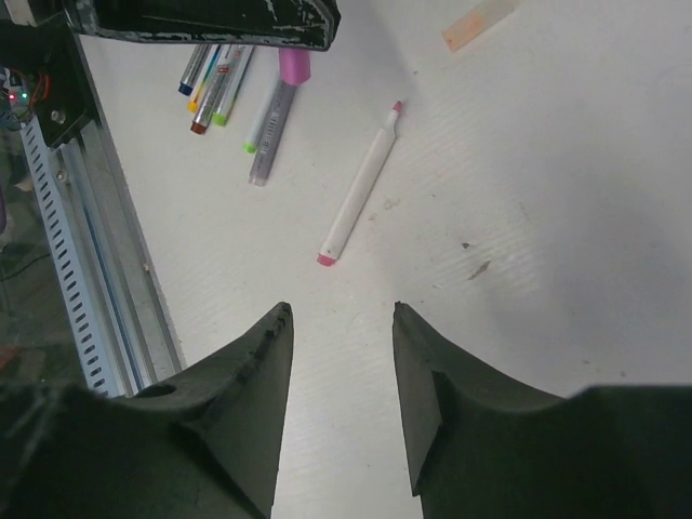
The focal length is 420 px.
Is the gripper pointing at the pink cap at (x=294, y=60) tightly enough, meaning within 20 mm? Answer: No.
How far do I need to slide sideways to line up with the pen at (x=375, y=157)? Roughly is fine. Answer: 18 mm right.
Tell me the along-axis distance from the gripper's tips to the pen at (x=375, y=157). Roughly is fine. Answer: 134 mm.
Tell me whether the jaws would still fall short of the pink cap at (x=294, y=60) once pushed 40 mm along their axis. Answer: Yes.
